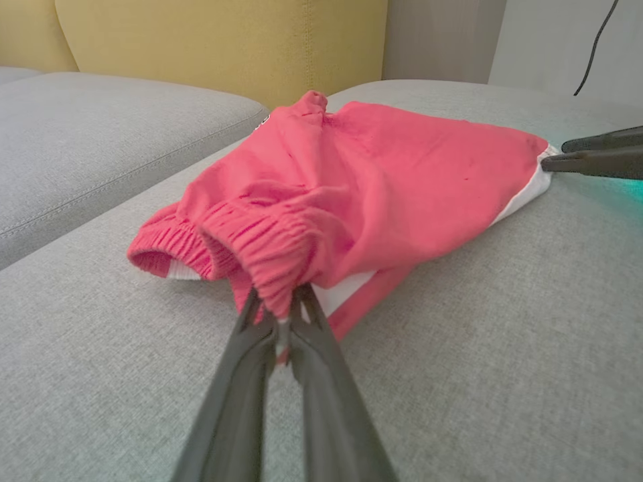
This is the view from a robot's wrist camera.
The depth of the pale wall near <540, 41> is 85 cm.
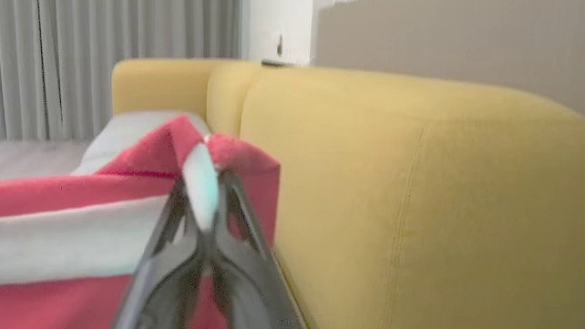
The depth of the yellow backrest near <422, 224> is 55 cm.
